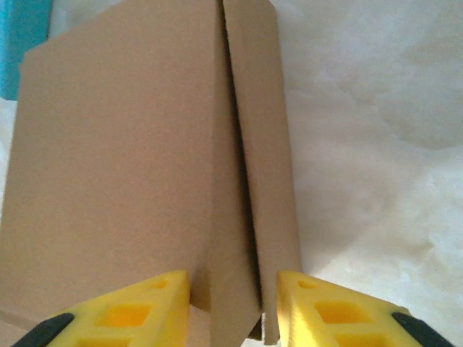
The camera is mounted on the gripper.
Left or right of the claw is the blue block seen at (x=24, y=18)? Left.
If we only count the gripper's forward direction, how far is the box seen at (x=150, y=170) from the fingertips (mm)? Around 35mm.
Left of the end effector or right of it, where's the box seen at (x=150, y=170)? Left.
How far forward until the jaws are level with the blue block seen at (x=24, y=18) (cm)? Around 18.7cm.
